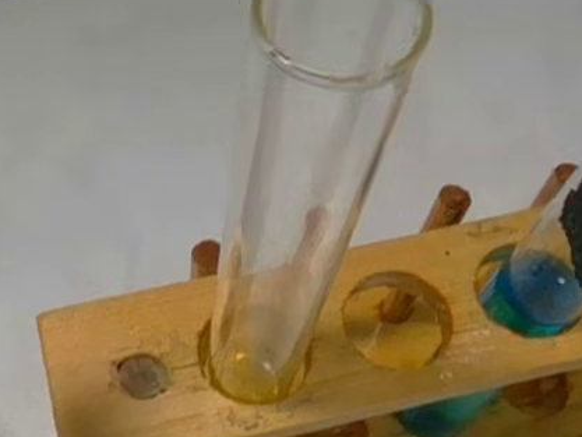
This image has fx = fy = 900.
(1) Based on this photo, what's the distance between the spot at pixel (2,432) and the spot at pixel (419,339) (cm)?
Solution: 13.1cm
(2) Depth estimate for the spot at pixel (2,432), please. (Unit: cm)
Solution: 25.4cm
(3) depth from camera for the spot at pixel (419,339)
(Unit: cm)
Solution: 19.5cm
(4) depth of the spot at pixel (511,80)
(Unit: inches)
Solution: 13.8in
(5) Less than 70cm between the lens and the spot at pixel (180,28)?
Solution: yes
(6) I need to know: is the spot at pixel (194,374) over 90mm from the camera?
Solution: yes
